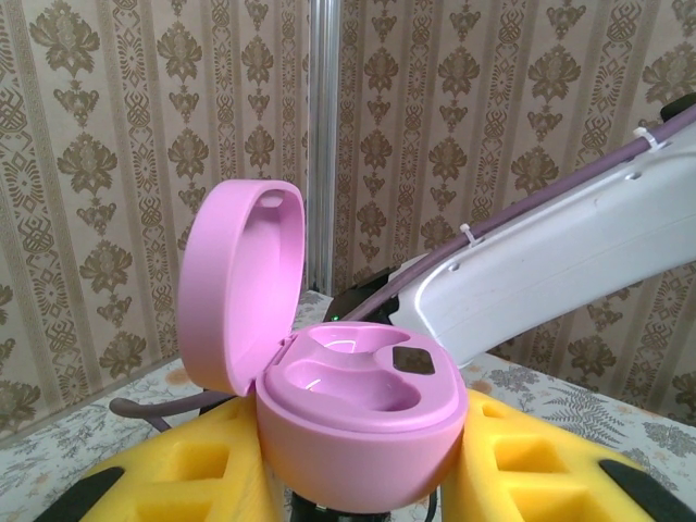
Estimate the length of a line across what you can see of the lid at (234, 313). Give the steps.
Actual size ≈ 3.7 cm
Opposite edges: (222, 391), (257, 181)
Apparent size = √((257 − 222)² + (391 − 181)²) = 213 px
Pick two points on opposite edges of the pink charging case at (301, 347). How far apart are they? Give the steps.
Actual size ≈ 5.7 cm
Opposite edges: (192, 228), (432, 490)
Apparent size = √((432 − 192)² + (490 − 228)²) = 355 px
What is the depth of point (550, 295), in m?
0.217
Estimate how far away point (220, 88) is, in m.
0.636
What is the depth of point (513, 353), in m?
0.740
